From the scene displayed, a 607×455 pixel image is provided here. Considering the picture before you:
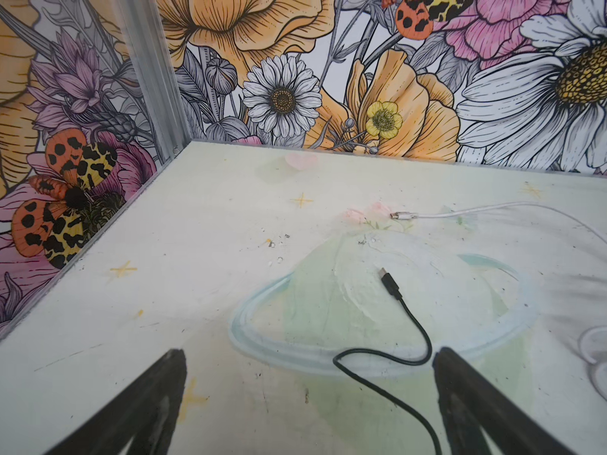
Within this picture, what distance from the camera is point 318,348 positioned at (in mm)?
196

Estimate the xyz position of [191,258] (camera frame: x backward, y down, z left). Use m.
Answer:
(-0.257, 0.028, 0.110)

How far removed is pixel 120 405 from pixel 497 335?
24.8 centimetres

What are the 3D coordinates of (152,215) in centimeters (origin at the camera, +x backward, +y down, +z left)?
(-29.9, -1.3, 17.2)

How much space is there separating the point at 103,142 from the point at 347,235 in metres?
0.321

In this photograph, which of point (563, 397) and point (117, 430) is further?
point (563, 397)

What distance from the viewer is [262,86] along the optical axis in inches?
15.66

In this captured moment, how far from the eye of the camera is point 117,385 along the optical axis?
17.9 cm

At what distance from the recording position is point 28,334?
203mm

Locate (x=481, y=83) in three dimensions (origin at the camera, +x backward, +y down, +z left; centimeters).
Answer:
(-35.8, -19.6, -26.0)

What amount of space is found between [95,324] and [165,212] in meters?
0.129

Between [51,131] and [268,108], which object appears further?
[268,108]

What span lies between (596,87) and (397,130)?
0.895ft

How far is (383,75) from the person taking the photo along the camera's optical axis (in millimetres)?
368

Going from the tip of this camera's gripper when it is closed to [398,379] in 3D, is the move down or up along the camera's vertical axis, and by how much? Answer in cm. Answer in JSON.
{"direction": "down", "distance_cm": 5.3}

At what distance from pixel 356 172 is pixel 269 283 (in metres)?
0.213

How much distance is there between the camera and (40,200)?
261 mm

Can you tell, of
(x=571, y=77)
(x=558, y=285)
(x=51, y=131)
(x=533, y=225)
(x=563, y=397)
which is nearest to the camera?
(x=563, y=397)

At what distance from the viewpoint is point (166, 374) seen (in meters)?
0.087

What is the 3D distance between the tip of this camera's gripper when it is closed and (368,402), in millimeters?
105

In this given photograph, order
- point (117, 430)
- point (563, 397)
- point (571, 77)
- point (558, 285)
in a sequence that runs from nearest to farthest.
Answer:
point (117, 430) → point (563, 397) → point (558, 285) → point (571, 77)

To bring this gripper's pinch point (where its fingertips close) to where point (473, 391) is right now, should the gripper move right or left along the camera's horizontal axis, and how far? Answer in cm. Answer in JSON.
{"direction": "right", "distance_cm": 4.6}

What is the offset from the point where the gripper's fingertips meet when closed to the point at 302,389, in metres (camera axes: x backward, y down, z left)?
(-0.080, 0.056, 0.004)

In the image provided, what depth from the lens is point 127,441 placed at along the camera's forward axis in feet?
0.230

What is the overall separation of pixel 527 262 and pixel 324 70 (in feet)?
1.125

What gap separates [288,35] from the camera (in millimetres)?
353
